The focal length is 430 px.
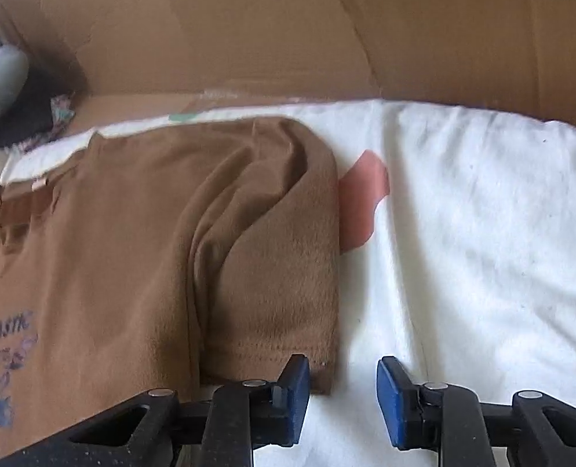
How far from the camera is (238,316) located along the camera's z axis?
0.602 feet

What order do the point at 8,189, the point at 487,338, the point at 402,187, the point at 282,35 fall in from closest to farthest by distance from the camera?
the point at 487,338 < the point at 402,187 < the point at 282,35 < the point at 8,189

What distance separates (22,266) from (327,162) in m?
0.263

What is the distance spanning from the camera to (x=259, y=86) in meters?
0.363

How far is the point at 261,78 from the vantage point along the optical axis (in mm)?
353

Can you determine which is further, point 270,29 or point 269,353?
point 270,29

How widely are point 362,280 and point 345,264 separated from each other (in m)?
0.013

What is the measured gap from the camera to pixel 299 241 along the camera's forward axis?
0.197 m

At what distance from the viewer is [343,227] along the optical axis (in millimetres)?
207

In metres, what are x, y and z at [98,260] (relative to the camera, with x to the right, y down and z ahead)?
(-0.130, 0.016, 0.273)

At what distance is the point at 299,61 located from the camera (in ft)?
1.023

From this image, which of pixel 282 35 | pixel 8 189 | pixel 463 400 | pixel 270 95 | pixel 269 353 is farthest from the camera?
pixel 8 189

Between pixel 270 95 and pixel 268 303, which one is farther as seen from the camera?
pixel 270 95

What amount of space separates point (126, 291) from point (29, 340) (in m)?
0.089

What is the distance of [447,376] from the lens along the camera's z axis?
141mm

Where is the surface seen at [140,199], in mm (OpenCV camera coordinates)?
(-104, -24, 289)

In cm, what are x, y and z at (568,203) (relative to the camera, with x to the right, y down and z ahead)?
(12.2, -1.5, 16.0)

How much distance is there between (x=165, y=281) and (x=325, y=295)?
0.072 m

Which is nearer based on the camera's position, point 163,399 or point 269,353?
point 163,399

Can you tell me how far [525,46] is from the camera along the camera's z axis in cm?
19.2

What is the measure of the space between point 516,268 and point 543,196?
4.1cm

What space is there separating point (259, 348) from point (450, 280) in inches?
3.28

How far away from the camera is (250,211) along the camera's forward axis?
8.47 inches
